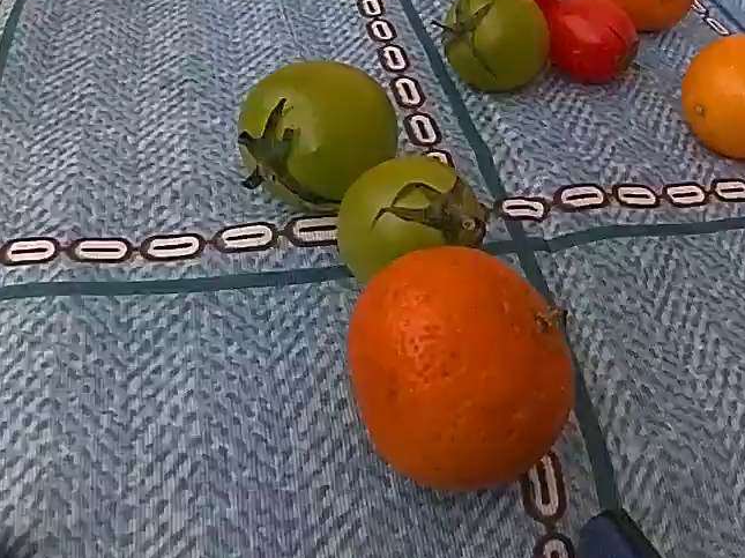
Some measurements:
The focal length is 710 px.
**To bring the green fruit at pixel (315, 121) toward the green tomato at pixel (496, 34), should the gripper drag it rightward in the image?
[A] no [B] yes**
[B]

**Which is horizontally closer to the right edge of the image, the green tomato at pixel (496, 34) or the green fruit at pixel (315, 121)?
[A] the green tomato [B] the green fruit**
[A]

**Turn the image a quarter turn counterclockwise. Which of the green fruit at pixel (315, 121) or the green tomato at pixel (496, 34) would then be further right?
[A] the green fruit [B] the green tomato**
[A]

